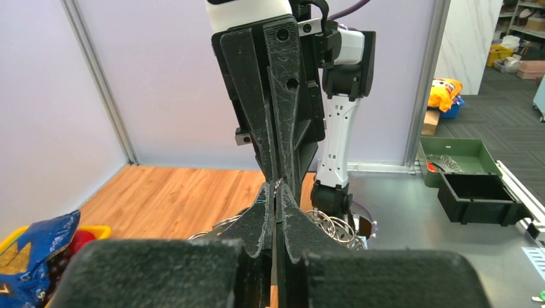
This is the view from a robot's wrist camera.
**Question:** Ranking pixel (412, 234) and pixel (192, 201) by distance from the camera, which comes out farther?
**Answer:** pixel (192, 201)

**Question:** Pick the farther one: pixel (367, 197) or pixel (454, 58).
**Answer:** pixel (454, 58)

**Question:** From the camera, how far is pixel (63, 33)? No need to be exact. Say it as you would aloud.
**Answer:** eighty centimetres

